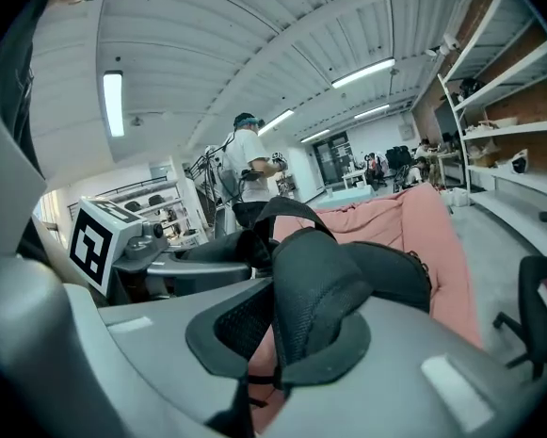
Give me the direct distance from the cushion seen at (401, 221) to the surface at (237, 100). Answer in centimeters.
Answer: 328.1 centimeters
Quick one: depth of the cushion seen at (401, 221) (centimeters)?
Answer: 38.1 centimeters
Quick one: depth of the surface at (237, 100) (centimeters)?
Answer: 228.2 centimeters
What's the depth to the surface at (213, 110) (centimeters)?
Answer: 222.8 centimeters
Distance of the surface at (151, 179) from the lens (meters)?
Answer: 7.130 meters
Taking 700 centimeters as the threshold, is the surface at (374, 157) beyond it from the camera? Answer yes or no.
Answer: no
